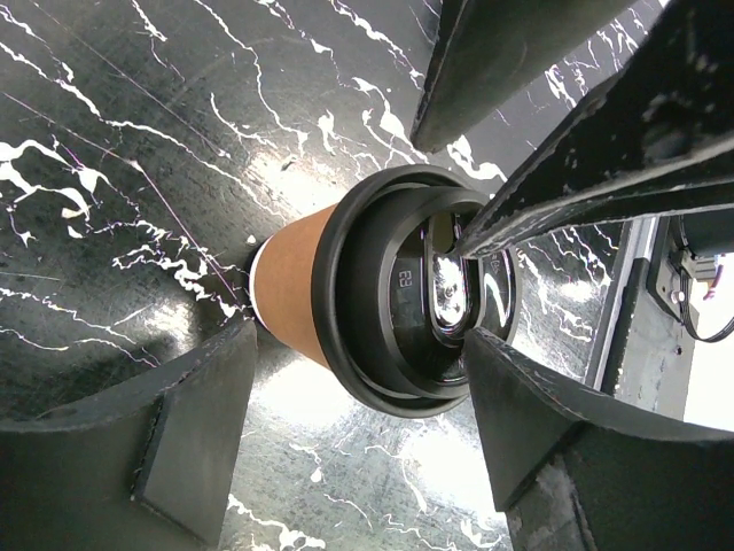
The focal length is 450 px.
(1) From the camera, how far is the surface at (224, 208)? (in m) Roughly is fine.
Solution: 0.22 meters, roughly.
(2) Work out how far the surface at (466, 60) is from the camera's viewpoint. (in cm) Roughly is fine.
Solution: That's 11 centimeters.
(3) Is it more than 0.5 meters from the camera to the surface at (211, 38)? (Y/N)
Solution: N
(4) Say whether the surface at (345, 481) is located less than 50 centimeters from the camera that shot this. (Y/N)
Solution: Y
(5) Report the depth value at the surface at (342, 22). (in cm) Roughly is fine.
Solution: Its depth is about 27 centimeters.
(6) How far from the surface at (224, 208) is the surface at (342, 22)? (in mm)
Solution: roughly 143 millimeters
